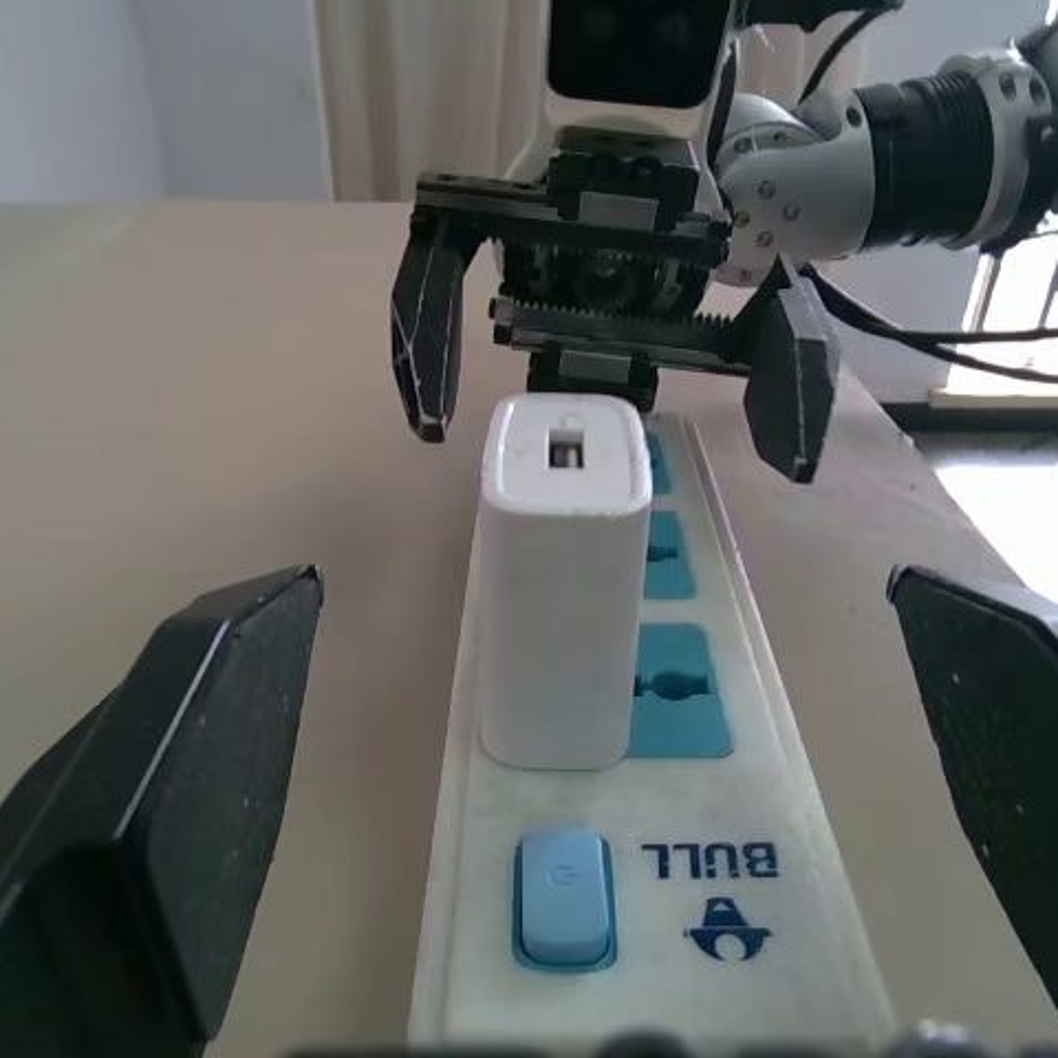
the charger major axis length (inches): 2.3
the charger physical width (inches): 0.9
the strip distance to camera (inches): 4.6
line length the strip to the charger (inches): 1.7
